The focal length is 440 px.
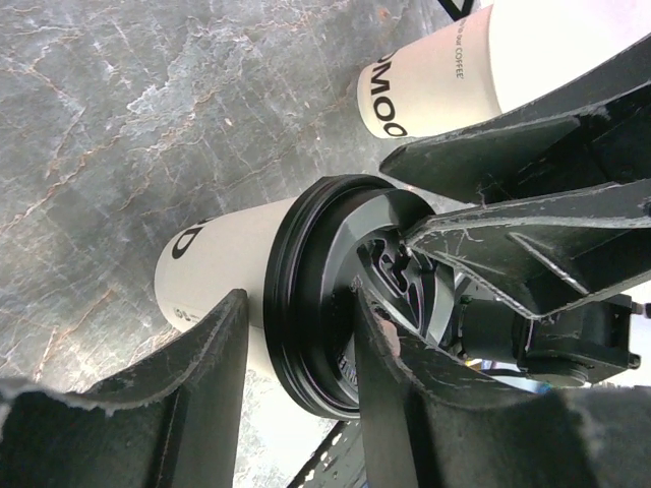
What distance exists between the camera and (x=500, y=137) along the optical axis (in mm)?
173

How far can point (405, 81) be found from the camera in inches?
12.55

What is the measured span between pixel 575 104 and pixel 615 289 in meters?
0.074

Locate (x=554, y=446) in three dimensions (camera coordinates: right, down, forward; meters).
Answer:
(0.018, 0.016, 0.035)

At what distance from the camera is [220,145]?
247 mm

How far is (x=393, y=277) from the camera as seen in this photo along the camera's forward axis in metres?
0.156

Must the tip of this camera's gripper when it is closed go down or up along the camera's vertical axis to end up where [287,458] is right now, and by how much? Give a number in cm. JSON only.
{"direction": "down", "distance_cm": 12.1}

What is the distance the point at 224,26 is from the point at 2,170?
0.146m

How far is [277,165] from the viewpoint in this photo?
282mm

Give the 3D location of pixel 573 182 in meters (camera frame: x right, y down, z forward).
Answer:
(0.106, -0.026, 0.193)

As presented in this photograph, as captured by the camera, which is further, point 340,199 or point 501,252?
point 501,252

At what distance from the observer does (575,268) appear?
0.587 feet

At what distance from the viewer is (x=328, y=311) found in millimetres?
130

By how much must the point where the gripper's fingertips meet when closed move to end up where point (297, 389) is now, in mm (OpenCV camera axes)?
(1, 25, -17)

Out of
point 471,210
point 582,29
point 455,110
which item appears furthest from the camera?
point 582,29

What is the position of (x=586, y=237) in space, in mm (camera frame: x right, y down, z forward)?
(97, -2, 168)

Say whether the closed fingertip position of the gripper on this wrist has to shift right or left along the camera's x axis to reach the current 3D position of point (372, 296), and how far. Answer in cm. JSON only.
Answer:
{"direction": "right", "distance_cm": 2.3}

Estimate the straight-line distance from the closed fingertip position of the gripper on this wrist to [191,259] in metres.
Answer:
0.054

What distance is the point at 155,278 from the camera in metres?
0.213

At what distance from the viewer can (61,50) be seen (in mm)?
183

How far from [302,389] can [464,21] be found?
0.269m

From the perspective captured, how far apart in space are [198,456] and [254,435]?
0.683ft

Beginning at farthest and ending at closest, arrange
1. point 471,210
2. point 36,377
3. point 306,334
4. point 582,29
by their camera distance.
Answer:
point 582,29 > point 36,377 > point 471,210 > point 306,334

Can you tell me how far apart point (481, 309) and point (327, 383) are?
0.353 metres

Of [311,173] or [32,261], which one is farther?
[311,173]

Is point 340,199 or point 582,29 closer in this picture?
point 340,199

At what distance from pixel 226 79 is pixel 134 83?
0.058m
